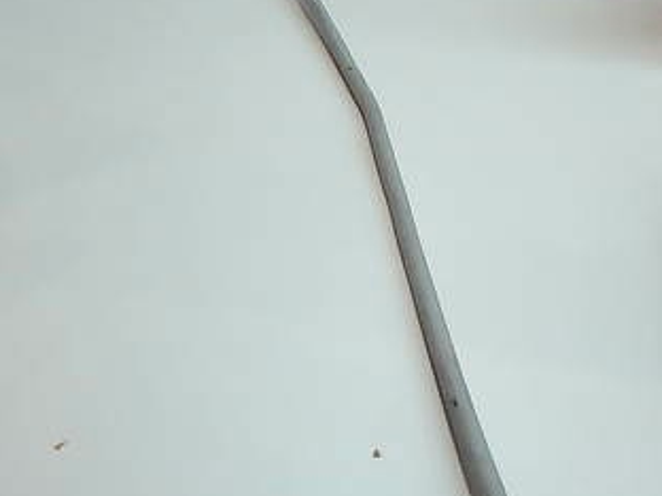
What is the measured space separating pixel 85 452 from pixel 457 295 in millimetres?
118

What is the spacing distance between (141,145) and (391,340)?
14.8cm

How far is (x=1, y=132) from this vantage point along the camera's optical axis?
0.40 meters

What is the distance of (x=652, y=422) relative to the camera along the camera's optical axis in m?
0.26

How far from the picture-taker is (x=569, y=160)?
363 millimetres

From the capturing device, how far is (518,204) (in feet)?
1.13

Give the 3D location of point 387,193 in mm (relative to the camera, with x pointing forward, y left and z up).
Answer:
(350, -20, 20)

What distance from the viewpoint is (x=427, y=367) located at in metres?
0.28

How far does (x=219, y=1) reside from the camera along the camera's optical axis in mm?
488

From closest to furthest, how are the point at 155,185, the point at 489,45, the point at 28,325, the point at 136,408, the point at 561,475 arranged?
the point at 561,475 → the point at 136,408 → the point at 28,325 → the point at 155,185 → the point at 489,45

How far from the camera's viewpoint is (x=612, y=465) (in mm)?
254

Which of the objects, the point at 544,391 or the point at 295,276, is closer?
the point at 544,391

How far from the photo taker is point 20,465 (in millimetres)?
268

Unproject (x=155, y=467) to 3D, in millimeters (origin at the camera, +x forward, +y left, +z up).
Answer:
(264, 46, -58)

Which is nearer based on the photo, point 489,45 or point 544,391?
point 544,391

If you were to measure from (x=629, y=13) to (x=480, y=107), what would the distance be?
11.7cm

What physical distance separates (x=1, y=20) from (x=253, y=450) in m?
0.30
